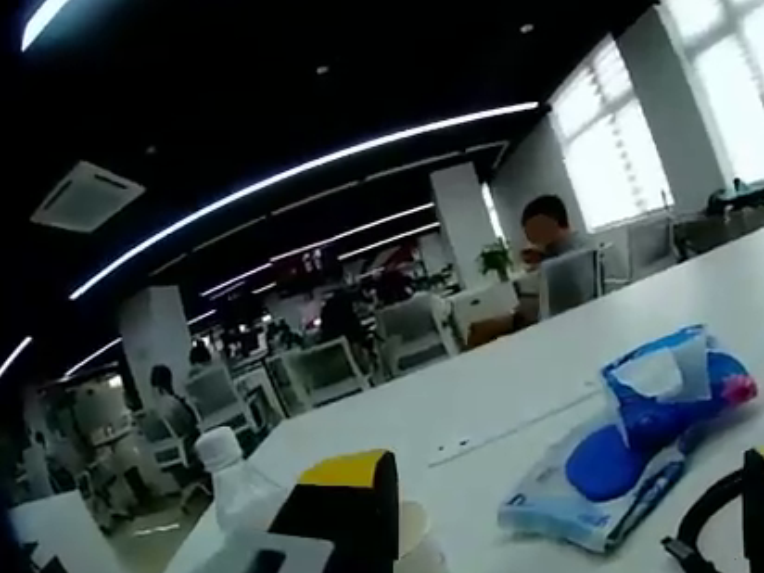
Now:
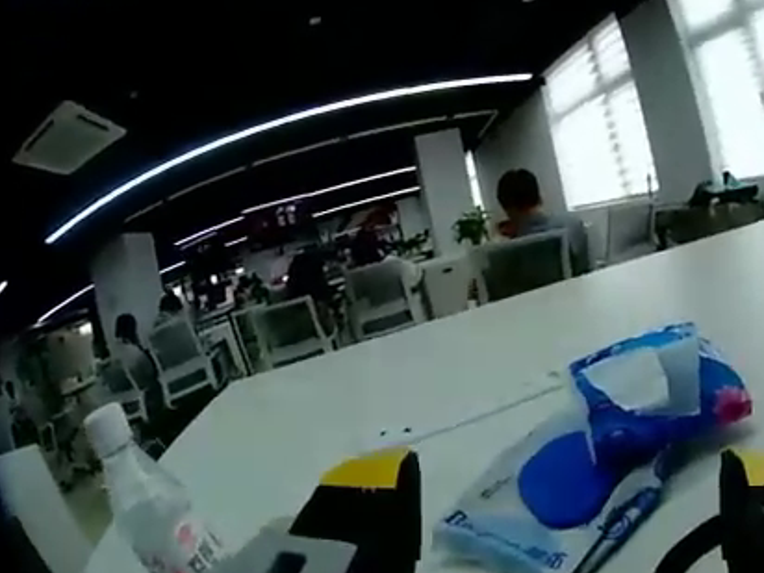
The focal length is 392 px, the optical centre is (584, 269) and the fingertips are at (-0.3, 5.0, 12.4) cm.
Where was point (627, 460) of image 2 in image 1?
[655, 442]
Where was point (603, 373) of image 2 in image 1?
[629, 372]
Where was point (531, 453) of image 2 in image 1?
[574, 445]
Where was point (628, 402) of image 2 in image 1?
[650, 391]
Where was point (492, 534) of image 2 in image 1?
[549, 509]
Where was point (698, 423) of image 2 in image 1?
[711, 407]
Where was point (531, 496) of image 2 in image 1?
[577, 478]
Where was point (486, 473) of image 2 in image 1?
[538, 464]
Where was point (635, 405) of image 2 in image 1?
[655, 392]
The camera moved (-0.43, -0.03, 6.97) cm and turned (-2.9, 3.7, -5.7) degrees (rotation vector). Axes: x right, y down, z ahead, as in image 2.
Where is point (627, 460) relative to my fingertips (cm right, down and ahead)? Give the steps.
Match in image 1: (655, 442)
Lens distortion: large, but it mostly cancels out here
With the camera's turn undone = (655, 442) rotated by (2.9, -3.7, 5.7) degrees = (612, 422)
Parallax in y = 422 - 460 = -38 px
Pixels from centre = 422 - 269 = 153 px
Depth = (focal length * move down - pixels from centre * move ahead) / parallax = (392 * (-0.03) - 153 * 6.97) / (-38) = (-11.76 - 1066.41) / (-38) = -1078.17 / (-38) = 28.4 cm
Right of the camera ~ 3.5 cm
Down from the camera ~ 15.2 cm
From the fingertips = (right, down, depth) - fingertips = (3.5, 15.2, 28.4) - (-0.3, 5.0, 12.4) = (3.8, 10.2, 16.0) cm
Between the fingers? no
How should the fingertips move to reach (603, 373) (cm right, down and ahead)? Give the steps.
Match in image 1: (629, 372)
Lens distortion: small
With the camera's turn undone = (629, 372) rotated by (2.9, -3.7, 5.7) degrees = (594, 353)
Parallax in y = 353 - 373 = -20 px
Pixels from centre = 353 - 269 = 84 px
Depth = (focal length * move down - pixels from centre * move ahead) / parallax = (392 * (-0.03) - 84 * 6.97) / (-20) = (-11.76 - 585.48) / (-20) = -597.24 / (-20) = 29.9 cm
Right of the camera ~ 1.5 cm
Down from the camera ~ 8.2 cm
From the fingertips = (right, down, depth) - fingertips = (1.5, 8.2, 29.9) - (-0.3, 5.0, 12.4) = (1.8, 3.2, 17.5) cm
Between the fingers? no
